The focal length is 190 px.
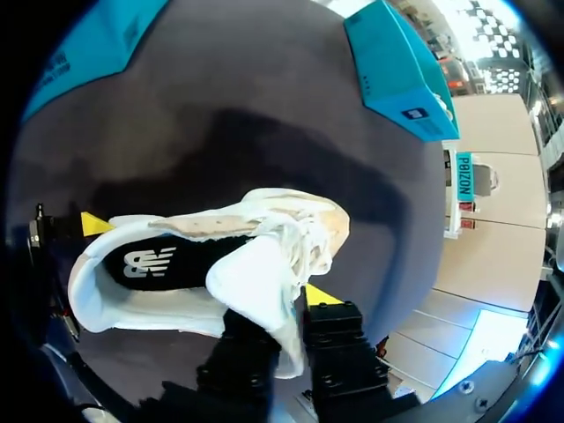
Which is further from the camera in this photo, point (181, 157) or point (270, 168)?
point (270, 168)

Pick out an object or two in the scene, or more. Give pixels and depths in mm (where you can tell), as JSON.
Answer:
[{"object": "black insole", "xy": [151, 265], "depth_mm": 126}, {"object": "white padded tongue", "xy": [256, 274]}]

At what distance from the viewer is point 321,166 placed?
10.22 inches

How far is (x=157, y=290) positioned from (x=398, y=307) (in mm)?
611

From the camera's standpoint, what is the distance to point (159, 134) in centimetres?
14.7

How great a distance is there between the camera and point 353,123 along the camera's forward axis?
0.289 m

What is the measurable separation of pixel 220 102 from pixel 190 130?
0.050 metres

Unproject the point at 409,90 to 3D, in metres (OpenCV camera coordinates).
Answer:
(0.193, -0.213, 0.213)

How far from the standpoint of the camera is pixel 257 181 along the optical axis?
21.4cm

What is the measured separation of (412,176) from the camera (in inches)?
16.78

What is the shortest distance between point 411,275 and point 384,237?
0.837 ft

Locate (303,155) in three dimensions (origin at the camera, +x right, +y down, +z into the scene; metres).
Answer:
(0.012, -0.083, 0.242)

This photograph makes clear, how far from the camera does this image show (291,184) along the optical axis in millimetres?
237

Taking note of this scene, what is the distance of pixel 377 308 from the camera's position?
0.392 m

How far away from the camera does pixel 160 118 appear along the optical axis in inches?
5.66

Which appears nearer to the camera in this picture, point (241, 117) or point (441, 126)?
point (241, 117)

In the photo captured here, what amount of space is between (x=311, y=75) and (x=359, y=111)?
0.116m

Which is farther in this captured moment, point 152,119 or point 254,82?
point 254,82
